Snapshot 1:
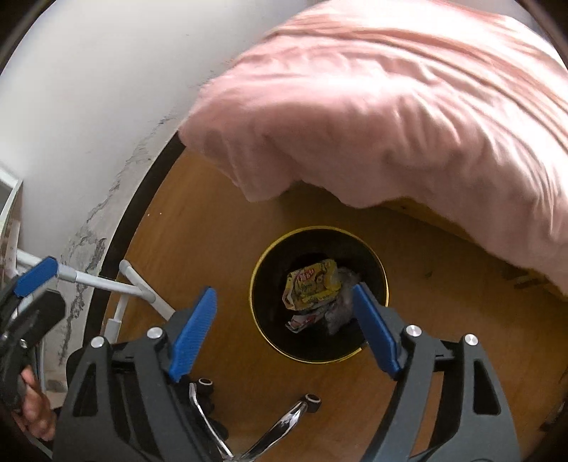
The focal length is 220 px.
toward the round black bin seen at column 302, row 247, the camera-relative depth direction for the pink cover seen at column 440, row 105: farther
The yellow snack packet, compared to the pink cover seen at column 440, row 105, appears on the left side in the image.
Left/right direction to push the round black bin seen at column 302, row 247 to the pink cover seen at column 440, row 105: right.
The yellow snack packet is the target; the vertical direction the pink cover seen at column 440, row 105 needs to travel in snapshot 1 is down.
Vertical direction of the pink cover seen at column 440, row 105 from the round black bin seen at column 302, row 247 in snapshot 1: up
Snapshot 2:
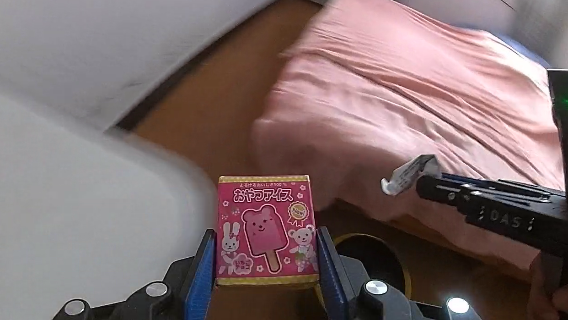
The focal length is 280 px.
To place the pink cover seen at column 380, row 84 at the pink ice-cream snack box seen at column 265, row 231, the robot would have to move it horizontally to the left in the image.
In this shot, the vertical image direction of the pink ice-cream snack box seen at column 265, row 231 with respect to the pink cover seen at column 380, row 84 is down.
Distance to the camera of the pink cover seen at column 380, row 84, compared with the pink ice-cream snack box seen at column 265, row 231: farther.
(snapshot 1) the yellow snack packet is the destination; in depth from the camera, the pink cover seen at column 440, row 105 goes farther
